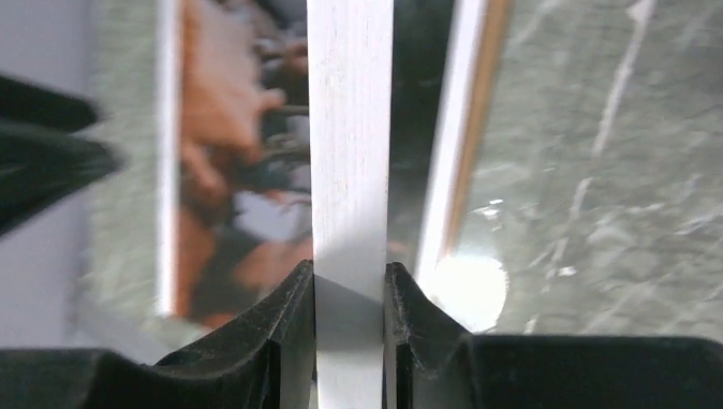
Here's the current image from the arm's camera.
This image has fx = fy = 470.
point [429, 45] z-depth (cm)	32
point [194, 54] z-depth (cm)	43
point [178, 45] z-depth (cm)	44
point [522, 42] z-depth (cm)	29
